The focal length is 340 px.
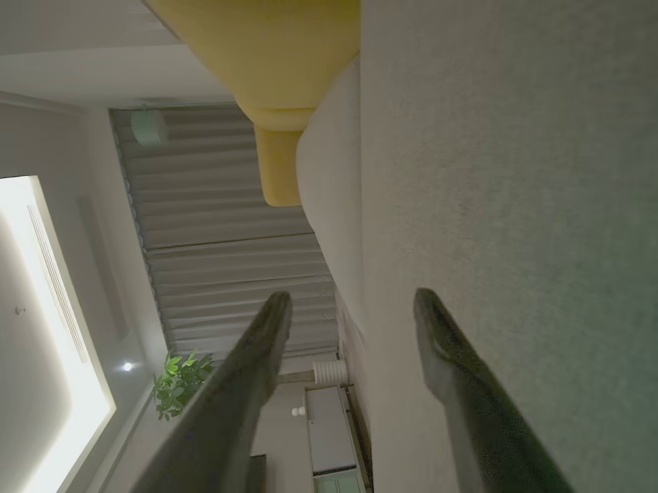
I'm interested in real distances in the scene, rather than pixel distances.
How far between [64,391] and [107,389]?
37.6 centimetres

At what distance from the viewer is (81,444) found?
2.724m

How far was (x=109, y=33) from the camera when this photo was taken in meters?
1.603

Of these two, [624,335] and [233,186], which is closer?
[624,335]

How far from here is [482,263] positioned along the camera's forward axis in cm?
15.1

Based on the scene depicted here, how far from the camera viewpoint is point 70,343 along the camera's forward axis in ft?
9.678

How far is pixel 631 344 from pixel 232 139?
3864 mm

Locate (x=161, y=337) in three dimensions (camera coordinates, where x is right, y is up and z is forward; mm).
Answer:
(-1976, -1084, 4011)

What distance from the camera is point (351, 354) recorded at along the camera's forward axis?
10.442 feet

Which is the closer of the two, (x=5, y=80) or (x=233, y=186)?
(x=5, y=80)

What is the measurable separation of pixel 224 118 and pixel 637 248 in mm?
3890

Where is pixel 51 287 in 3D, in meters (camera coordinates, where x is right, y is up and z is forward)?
(-2.286, -0.343, 2.838)

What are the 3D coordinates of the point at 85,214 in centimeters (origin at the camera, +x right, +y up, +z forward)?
(-235.5, 30.5, 339.0)

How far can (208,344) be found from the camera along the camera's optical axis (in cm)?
415.0

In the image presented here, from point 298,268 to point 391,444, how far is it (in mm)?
3705

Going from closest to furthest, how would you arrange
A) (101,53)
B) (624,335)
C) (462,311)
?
(624,335)
(462,311)
(101,53)

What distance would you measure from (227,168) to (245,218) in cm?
55.0

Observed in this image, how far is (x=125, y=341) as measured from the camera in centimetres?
376.4

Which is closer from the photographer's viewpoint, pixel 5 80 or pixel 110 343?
pixel 5 80

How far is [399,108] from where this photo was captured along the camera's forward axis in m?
0.239

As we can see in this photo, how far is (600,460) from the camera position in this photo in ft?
0.319

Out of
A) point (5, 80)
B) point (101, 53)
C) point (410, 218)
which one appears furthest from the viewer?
point (5, 80)

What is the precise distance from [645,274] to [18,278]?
3.449 m
